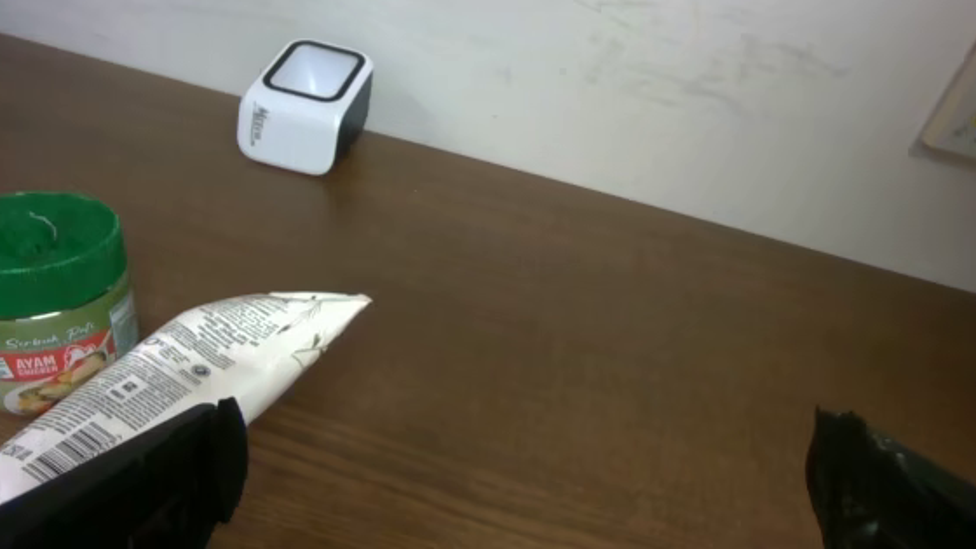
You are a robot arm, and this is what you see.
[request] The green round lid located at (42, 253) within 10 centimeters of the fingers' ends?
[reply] Nope
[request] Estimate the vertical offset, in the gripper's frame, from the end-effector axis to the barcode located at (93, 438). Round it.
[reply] Shift 3 inches down.
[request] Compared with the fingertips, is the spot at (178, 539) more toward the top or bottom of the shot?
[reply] The spot at (178, 539) is nearer the bottom of the shot than the fingertips.
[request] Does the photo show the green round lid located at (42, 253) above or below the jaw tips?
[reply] The green round lid located at (42, 253) appears above the jaw tips in the photo.
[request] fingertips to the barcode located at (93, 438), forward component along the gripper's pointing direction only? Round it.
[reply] The barcode located at (93, 438): 3 inches.
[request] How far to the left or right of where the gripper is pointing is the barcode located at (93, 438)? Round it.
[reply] 6 inches left, more or less.
